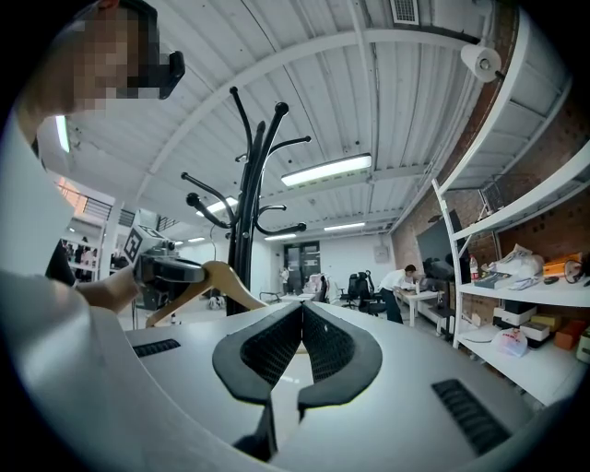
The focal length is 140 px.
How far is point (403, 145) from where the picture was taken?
5.061 feet

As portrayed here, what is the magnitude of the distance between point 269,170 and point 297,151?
1.993 feet

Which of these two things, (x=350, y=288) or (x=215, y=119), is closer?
(x=215, y=119)

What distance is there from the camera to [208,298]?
4109 millimetres

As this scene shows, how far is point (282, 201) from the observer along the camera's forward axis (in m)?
2.863

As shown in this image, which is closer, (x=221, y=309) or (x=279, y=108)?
(x=279, y=108)

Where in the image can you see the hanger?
(221, 277)

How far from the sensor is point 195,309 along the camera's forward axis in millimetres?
3324

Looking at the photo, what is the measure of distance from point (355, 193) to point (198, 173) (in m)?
3.176

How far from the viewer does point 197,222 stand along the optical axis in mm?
3683

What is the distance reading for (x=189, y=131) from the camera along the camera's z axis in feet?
4.125

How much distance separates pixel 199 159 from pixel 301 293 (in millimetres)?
3268

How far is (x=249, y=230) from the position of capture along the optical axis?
284 mm

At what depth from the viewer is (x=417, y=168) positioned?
6.100 ft

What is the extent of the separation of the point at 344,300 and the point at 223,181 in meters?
4.805

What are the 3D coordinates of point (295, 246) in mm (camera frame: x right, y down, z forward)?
(-135, 412, 4602)

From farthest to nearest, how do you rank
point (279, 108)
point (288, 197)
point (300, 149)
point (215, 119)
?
point (288, 197) → point (300, 149) → point (215, 119) → point (279, 108)

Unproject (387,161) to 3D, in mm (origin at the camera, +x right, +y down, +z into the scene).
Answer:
(1462, -1205, 1921)
